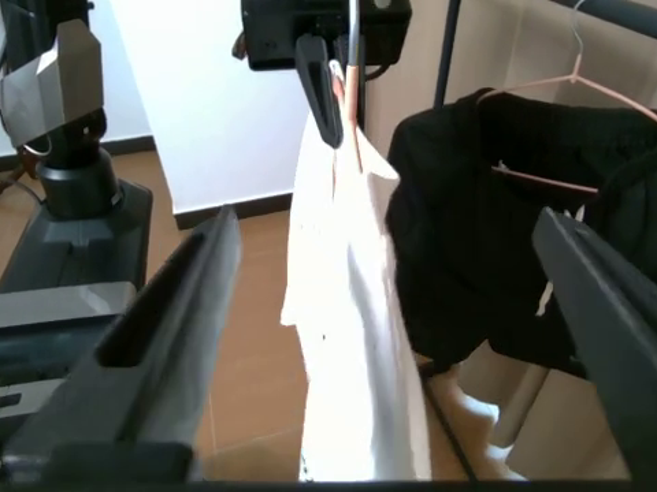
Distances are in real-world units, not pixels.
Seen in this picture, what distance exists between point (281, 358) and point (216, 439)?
0.317 metres

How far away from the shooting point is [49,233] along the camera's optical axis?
1.920 feet

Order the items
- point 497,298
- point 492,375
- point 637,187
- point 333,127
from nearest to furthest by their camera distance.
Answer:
point 333,127
point 637,187
point 497,298
point 492,375

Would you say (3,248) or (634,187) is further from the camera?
(3,248)

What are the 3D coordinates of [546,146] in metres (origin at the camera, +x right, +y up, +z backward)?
(0.286, 0.130, -0.552)

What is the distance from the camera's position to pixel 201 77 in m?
1.662

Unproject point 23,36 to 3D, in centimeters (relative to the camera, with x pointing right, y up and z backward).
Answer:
(-31.1, 21.5, -46.1)

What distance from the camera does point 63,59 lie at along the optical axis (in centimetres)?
47.0

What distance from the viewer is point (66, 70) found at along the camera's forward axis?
480 millimetres

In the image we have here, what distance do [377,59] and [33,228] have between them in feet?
1.673

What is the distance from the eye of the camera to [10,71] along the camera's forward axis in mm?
490

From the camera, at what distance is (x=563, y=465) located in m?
1.017

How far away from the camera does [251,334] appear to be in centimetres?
154.3

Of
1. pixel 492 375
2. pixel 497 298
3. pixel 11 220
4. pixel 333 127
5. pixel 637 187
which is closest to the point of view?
pixel 333 127

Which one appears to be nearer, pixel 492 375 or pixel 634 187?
pixel 634 187

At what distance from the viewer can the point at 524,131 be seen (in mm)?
557

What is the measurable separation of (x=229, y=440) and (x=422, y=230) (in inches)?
36.54

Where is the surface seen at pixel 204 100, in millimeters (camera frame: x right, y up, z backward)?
(-473, 563, -1717)

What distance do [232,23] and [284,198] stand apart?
0.755 meters

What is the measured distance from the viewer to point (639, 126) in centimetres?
48.9

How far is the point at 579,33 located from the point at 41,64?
70.1 cm

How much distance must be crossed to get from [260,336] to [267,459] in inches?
17.04

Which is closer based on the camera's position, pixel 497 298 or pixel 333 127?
pixel 333 127
